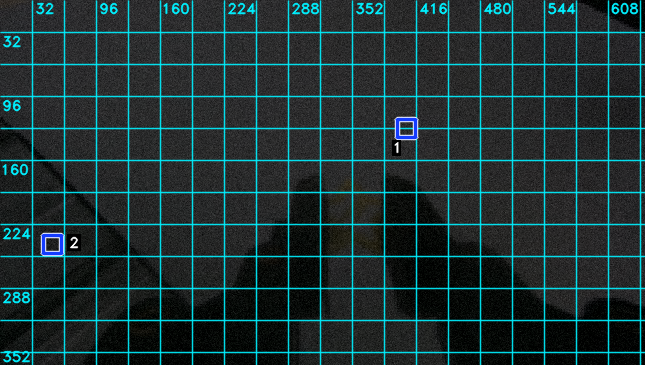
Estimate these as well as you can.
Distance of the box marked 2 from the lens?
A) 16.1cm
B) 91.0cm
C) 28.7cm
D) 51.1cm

A) 16.1cm

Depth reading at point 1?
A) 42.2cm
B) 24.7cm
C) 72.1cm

B) 24.7cm

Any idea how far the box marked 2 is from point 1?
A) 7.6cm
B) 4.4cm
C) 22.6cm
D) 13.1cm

C) 22.6cm

